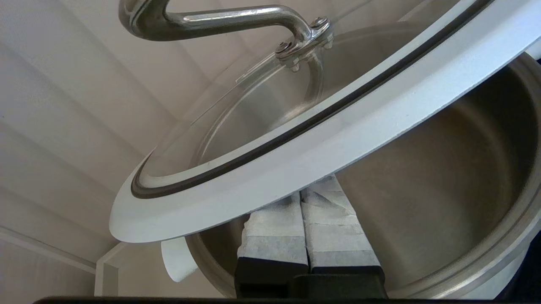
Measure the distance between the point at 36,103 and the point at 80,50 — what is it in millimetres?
86

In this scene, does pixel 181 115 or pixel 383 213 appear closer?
pixel 383 213

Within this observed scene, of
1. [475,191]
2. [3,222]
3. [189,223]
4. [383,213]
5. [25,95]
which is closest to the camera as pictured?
[189,223]

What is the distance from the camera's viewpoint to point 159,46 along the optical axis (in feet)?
1.217

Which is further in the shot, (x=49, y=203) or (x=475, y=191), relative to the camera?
(x=49, y=203)

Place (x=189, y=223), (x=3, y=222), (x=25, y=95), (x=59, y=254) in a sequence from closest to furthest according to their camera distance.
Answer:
(x=189, y=223)
(x=25, y=95)
(x=3, y=222)
(x=59, y=254)

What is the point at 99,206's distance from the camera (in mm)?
434

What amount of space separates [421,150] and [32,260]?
552 millimetres

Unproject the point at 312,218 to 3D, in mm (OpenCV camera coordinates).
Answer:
(13, 20, 90)

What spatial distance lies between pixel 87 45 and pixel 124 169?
0.181 m

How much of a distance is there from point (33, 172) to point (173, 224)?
386mm

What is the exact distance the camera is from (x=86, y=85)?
13.94 inches

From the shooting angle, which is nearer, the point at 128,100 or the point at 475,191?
the point at 475,191

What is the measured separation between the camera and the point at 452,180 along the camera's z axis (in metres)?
0.263

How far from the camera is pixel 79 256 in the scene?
46.0 cm

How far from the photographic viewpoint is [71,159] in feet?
1.265

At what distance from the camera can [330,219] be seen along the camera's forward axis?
8.9 centimetres

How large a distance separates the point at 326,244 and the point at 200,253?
17.2cm

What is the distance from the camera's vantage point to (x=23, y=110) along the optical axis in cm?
33.5

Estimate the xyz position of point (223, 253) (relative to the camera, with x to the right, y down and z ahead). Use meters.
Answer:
(-0.040, 0.081, 0.229)

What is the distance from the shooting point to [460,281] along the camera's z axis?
0.455 ft

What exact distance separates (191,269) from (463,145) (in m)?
0.288

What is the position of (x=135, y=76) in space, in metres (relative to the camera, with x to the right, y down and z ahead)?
(-0.186, -0.110, 0.375)
